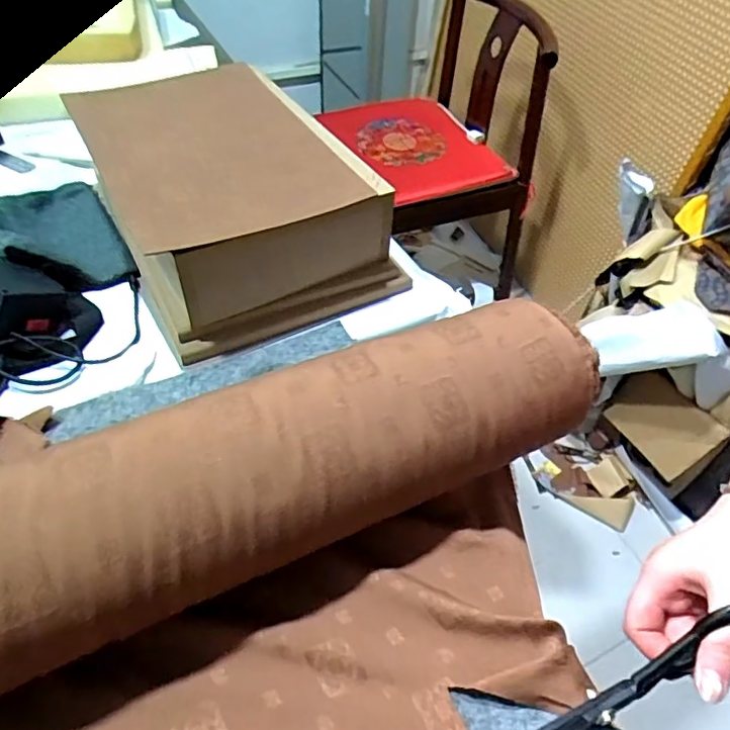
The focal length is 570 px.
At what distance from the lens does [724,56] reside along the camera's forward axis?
1206 millimetres

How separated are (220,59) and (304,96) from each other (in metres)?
0.88

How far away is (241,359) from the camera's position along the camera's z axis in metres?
0.55

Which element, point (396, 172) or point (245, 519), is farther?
point (396, 172)

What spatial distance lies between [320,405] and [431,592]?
0.522 ft

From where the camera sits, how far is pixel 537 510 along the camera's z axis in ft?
4.22

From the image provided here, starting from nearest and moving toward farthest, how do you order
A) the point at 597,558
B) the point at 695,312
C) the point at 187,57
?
1. the point at 187,57
2. the point at 695,312
3. the point at 597,558

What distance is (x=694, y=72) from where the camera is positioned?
1.26m

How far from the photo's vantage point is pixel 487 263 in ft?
6.42

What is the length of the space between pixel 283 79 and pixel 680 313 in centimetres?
117.0

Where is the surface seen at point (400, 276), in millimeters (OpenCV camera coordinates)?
(40, -99, 635)

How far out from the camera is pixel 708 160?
118.5cm

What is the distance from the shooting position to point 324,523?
1.206ft

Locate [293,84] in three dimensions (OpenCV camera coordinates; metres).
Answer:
(-0.199, -0.784, 1.586)

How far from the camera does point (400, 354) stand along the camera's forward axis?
1.347 feet

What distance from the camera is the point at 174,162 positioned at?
0.54m

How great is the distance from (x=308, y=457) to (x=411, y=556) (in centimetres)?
14.3

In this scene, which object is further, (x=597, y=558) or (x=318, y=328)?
(x=597, y=558)

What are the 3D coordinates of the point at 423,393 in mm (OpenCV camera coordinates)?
(40, 20, 394)

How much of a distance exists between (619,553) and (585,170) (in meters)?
1.01

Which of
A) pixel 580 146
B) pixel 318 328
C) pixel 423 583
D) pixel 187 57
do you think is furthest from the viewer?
pixel 580 146

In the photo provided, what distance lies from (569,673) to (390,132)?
4.259ft
